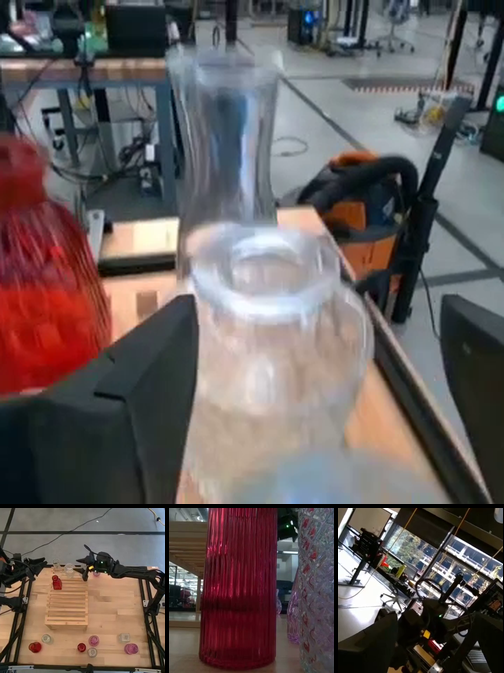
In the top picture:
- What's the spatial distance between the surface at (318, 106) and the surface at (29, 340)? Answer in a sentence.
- A string stretched from the surface at (318, 106) to the surface at (29, 340) would measure 410 cm.
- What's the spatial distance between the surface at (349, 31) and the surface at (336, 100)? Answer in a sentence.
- A string stretched from the surface at (349, 31) to the surface at (336, 100) would measure 215 cm.
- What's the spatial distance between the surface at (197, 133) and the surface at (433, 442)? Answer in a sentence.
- A string stretched from the surface at (197, 133) to the surface at (433, 442) would measure 32 cm.
